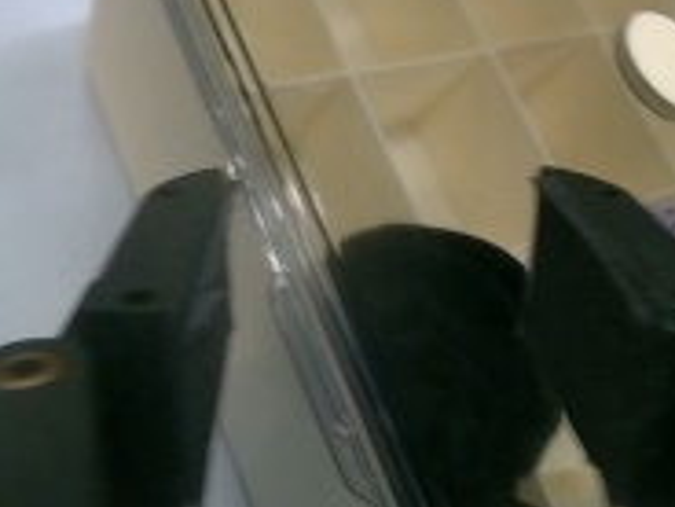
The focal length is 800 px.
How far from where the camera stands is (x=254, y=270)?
0.555 ft

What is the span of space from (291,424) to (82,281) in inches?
2.92

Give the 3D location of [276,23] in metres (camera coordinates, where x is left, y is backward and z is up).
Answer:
(0.019, -0.240, 0.071)

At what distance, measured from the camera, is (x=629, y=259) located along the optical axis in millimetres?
77

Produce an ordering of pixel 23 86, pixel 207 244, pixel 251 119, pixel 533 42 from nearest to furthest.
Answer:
pixel 207 244 → pixel 251 119 → pixel 23 86 → pixel 533 42

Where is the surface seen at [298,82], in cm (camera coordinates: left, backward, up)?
(1.1, -21.2, 4.6)

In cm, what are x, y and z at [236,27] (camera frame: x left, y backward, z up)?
(2.2, -16.6, 4.8)

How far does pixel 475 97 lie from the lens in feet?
0.856

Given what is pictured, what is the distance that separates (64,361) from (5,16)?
19.0cm

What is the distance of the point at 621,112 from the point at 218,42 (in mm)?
175

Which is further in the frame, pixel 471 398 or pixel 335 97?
pixel 335 97

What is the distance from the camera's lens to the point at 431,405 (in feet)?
0.544

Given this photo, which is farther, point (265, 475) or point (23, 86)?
point (23, 86)

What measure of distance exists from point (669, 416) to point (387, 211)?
148mm

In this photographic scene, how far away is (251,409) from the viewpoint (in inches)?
7.75

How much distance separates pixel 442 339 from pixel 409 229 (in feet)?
0.084

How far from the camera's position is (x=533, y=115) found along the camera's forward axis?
31.4cm

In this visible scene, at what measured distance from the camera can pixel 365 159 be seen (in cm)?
22.3

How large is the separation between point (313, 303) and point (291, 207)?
0.019m

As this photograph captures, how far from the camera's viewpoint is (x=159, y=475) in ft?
0.270

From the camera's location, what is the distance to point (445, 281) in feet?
0.594

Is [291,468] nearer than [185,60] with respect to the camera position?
No

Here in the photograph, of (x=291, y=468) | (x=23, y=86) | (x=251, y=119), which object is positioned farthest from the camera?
(x=23, y=86)
